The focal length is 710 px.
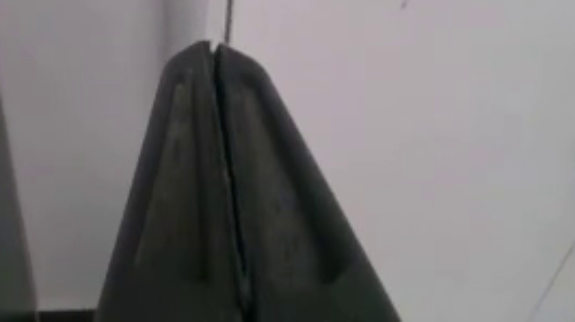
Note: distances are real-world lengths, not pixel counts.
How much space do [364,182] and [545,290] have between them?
175 mm

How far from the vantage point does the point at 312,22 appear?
1.017 feet

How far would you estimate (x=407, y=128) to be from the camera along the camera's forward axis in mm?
365

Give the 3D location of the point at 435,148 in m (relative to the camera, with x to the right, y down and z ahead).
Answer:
(0.073, -0.007, 0.379)

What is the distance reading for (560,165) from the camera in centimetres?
40.7

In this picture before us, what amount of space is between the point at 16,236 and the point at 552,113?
51.6 centimetres

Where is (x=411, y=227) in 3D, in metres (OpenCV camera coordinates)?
(0.067, 0.037, 0.418)

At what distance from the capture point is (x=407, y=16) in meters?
0.319

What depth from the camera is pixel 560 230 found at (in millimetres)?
444

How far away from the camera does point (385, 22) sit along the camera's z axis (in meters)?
0.319

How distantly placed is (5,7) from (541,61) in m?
0.399

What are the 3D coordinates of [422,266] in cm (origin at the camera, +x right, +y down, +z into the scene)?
(7.7, 6.1, 44.3)

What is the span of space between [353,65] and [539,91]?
3.83 inches

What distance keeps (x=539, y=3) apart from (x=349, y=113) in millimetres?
96

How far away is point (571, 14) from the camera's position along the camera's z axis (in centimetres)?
33.8

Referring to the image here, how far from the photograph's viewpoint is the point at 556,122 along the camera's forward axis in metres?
0.383

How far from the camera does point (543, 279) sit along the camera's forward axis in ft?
1.559

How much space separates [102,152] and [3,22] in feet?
0.552
